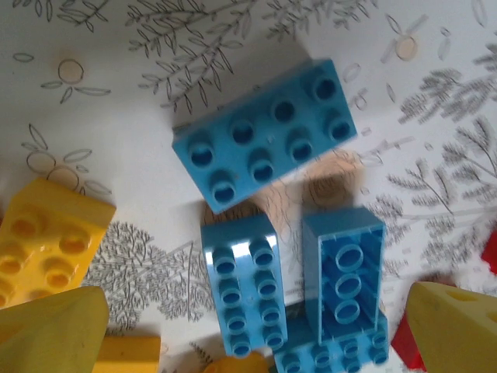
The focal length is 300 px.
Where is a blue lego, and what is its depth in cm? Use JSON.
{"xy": [278, 127], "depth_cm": 10.8}
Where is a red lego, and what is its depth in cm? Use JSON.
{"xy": [402, 342], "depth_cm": 18.8}
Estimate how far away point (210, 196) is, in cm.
11.4
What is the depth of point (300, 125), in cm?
10.9
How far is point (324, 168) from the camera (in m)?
0.141
